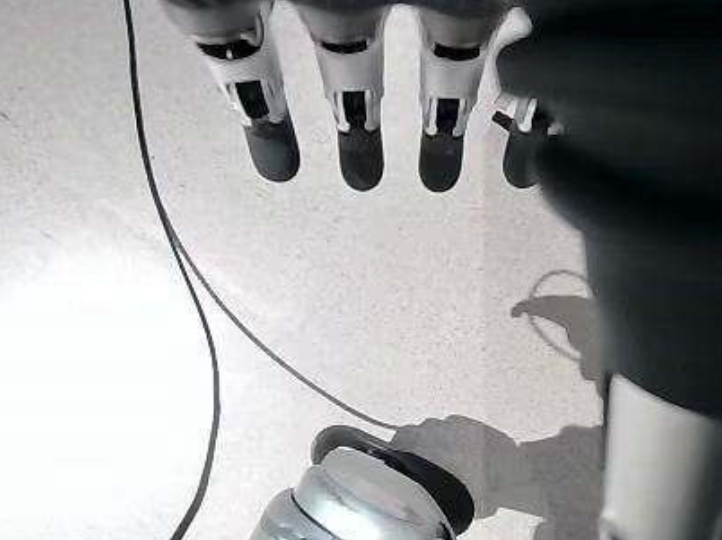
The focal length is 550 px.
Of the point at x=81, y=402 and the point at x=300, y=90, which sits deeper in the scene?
point at x=300, y=90
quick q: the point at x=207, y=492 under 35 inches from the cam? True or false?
true
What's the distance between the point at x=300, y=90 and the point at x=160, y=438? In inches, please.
17.4
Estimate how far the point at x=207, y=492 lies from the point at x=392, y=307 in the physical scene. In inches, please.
11.2
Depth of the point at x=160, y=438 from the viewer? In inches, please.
23.1
